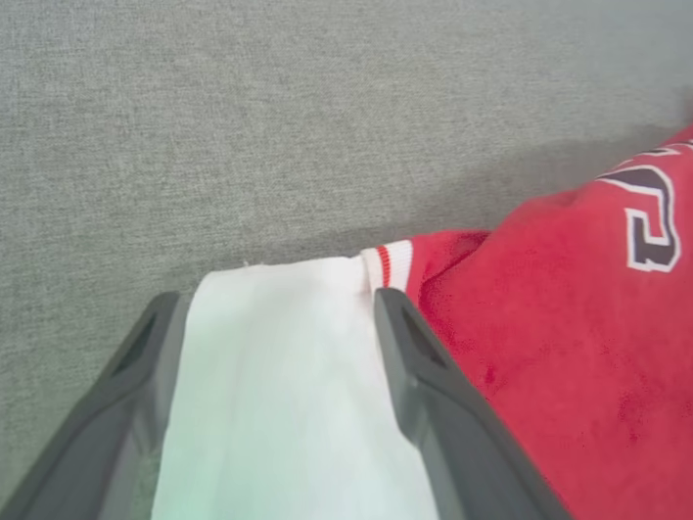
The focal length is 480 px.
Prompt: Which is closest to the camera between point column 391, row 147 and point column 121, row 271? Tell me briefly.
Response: point column 121, row 271

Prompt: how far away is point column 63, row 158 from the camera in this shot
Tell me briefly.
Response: Maybe 6.7 inches.

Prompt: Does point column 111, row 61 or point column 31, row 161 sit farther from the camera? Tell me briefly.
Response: Farther: point column 111, row 61

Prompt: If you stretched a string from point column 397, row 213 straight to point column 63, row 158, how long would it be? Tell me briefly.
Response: That's roughly 5.5 inches.

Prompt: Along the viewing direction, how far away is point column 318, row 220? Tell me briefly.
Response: Roughly 7.8 inches from the viewpoint.

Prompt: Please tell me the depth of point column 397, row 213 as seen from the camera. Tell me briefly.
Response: 8.4 inches, roughly.

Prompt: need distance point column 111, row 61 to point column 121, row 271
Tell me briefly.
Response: 3.9 inches

